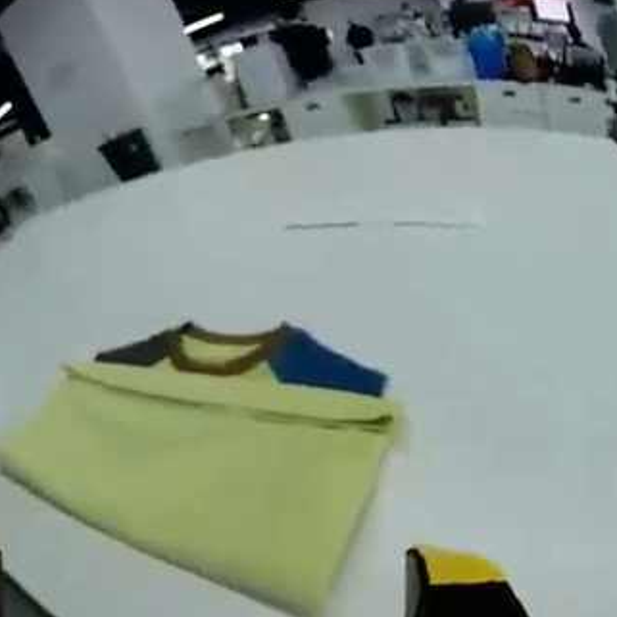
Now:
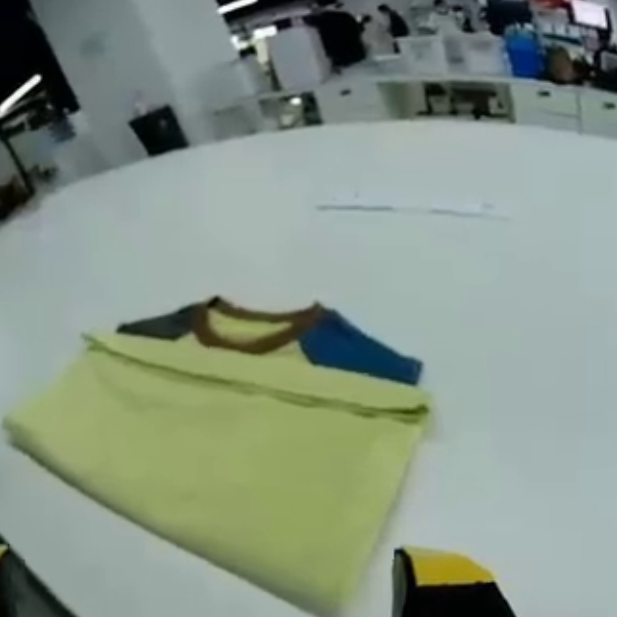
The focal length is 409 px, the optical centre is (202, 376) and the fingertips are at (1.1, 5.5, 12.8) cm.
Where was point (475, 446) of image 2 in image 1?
[443, 451]
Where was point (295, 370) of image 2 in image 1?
[264, 388]
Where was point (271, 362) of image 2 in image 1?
[242, 382]
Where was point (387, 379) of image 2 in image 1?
[353, 392]
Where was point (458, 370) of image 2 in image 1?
[427, 379]
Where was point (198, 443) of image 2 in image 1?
[176, 463]
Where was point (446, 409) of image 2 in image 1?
[412, 417]
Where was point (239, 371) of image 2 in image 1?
[211, 393]
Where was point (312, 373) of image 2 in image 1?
[281, 391]
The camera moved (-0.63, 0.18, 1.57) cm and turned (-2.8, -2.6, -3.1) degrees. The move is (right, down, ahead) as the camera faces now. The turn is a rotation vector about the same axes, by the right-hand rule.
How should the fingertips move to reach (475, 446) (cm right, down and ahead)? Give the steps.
Same point in image 1: (443, 451)
Lens distortion: too large to triangulate
Depth ≈ 21.5 cm
Right of the camera ≈ 17.4 cm
Down from the camera ≈ 4.5 cm
From the fingertips = (right, down, depth) - fingertips = (17.4, 4.5, 21.5) - (1.1, 5.5, 12.8) = (16.3, -1.0, 8.7) cm
If I closed now, would that point be between the fingertips? no
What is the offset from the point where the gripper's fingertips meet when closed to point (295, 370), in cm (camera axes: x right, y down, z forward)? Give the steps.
Same point in image 1: (264, 388)
Lens distortion: too large to triangulate
Depth ≈ 31.4 cm
Right of the camera = (x - centre x) * depth / focal length = (295 - 202) * 31.4 / 409 = 7.1 cm
Down from the camera = (y - centre y) * depth / focal length = (370 - 376) * 31.4 / 409 = -0.5 cm
From the fingertips = (right, down, depth) - fingertips = (7.1, -0.5, 31.4) - (1.1, 5.5, 12.8) = (6.0, -6.0, 18.6) cm
If I closed now, would that point be between the fingertips? no
